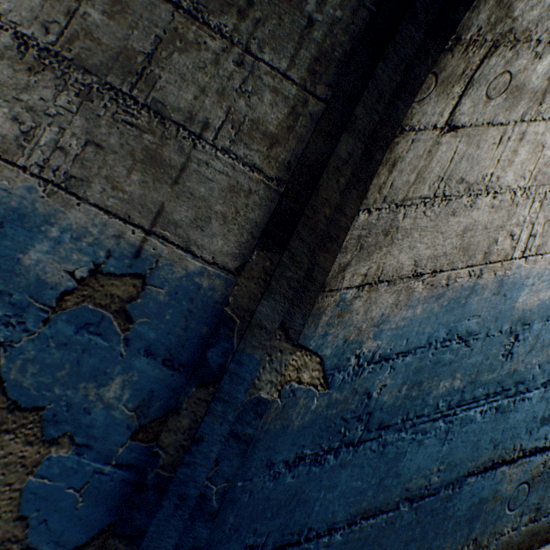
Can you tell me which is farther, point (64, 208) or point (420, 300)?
point (420, 300)

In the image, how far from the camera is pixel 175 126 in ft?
2.86

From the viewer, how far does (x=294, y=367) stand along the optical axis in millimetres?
929

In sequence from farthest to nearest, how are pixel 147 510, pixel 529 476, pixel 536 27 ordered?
pixel 529 476, pixel 536 27, pixel 147 510

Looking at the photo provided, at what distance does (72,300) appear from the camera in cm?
80

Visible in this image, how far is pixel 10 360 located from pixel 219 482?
695mm

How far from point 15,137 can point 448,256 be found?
1470mm

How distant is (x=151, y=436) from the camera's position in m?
0.84

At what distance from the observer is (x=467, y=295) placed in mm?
1071

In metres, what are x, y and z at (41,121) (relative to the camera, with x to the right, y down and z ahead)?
(-0.68, -0.45, 0.80)

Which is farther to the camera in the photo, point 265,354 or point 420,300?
point 420,300

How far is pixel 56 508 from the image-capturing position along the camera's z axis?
0.78 metres

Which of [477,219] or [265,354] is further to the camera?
[477,219]

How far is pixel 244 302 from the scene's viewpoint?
2.83ft

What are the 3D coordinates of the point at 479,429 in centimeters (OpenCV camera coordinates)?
(80, 60, 107)

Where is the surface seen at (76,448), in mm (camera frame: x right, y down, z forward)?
(-575, 501, 795)

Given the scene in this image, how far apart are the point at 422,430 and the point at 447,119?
1.17 m

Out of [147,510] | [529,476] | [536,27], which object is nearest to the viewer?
[147,510]

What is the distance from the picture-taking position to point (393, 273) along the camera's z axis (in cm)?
101

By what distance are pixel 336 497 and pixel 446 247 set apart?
98cm

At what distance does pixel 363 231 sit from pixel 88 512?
1.22 metres

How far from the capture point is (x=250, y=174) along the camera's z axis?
0.92 metres

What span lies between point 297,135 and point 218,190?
0.34 meters
